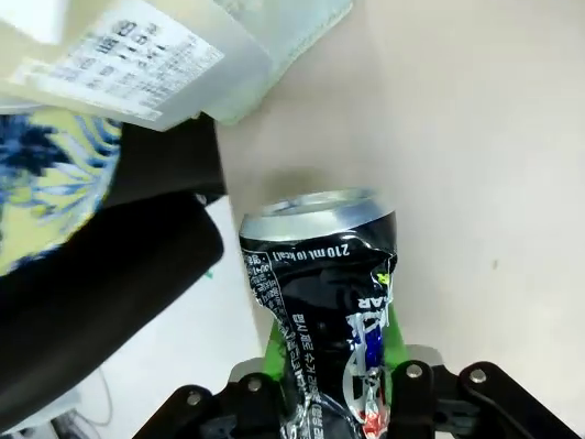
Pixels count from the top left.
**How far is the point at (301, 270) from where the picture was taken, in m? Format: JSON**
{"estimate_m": 0.116}

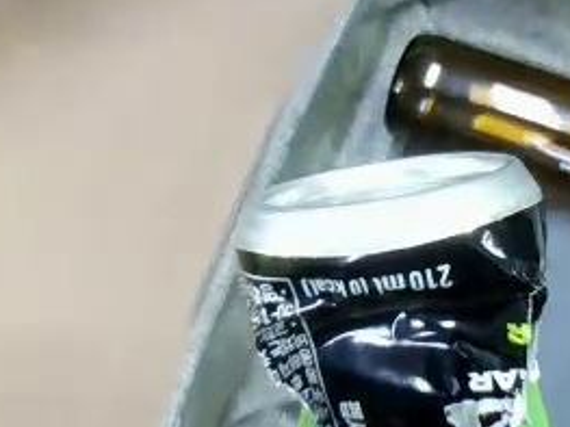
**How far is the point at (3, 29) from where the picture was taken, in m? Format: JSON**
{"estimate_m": 0.489}

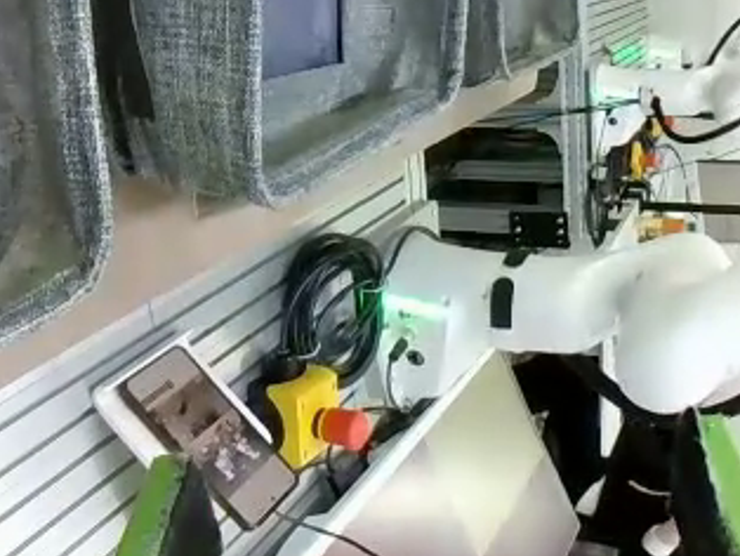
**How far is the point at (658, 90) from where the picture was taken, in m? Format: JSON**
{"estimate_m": 2.048}

